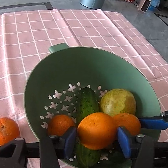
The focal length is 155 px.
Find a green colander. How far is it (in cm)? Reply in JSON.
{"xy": [93, 61], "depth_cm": 26.8}
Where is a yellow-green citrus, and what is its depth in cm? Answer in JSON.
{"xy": [118, 102], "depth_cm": 23.3}
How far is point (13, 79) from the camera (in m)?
0.257
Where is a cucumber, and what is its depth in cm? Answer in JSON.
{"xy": [87, 103], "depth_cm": 23.3}
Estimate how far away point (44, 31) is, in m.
0.361
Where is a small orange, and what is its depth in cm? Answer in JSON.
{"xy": [60, 125], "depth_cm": 20.2}
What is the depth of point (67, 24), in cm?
40.9
